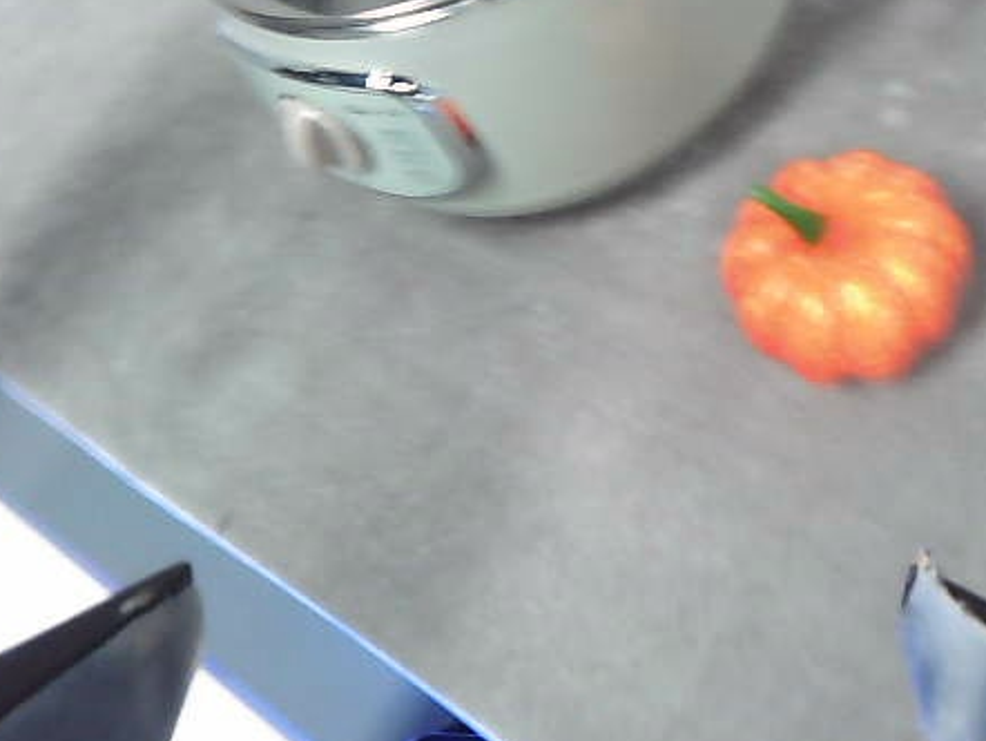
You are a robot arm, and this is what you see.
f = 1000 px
Input: Is the orange pumpkin's pixel x-coordinate less than half the image width?
Output: no
Input: If the orange pumpkin were nudged away from the picture's centre line, which way would it travel, right or left?
Output: right
